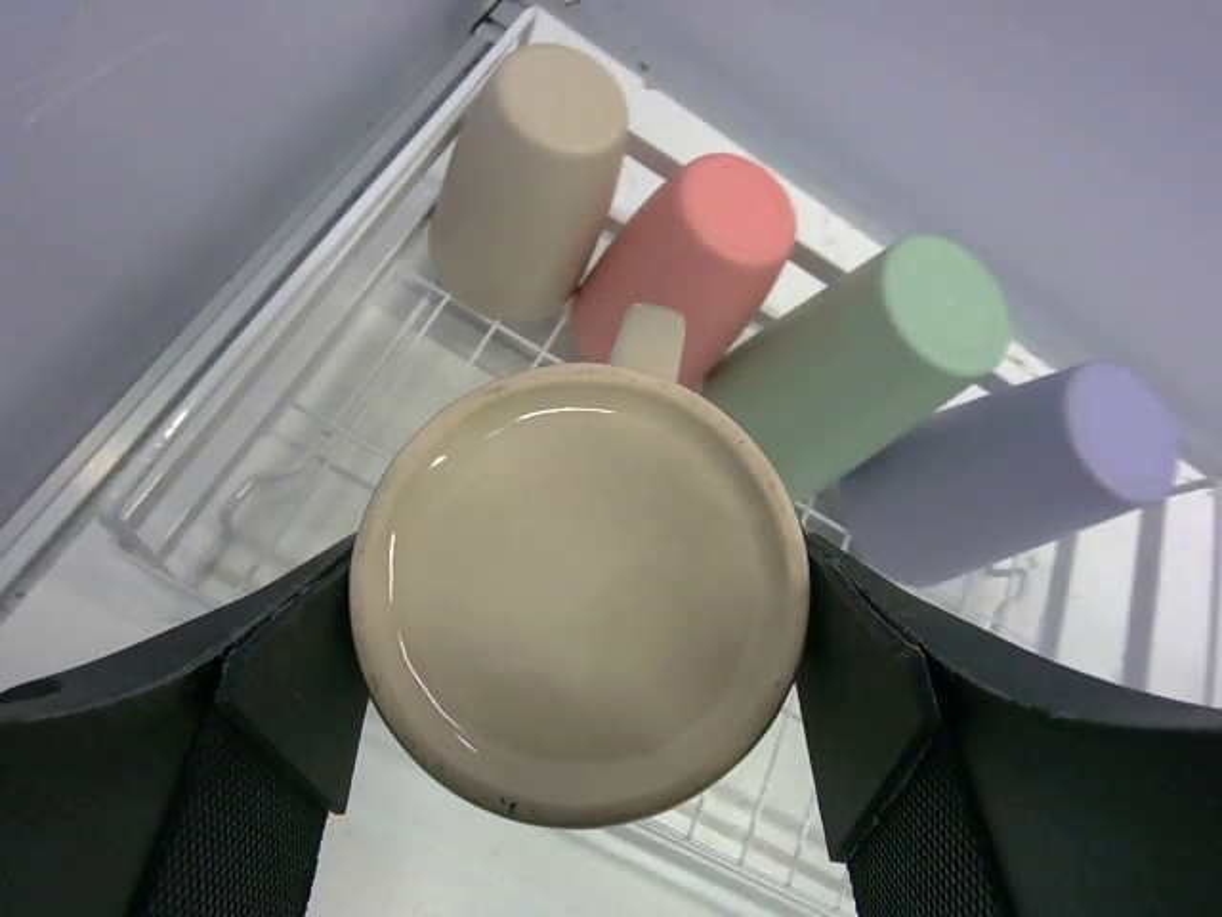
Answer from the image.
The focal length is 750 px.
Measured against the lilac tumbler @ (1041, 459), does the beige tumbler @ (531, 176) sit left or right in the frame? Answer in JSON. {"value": "left"}
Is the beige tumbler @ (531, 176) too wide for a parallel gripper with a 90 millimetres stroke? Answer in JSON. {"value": false}
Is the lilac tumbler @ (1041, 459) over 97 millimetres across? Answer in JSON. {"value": false}
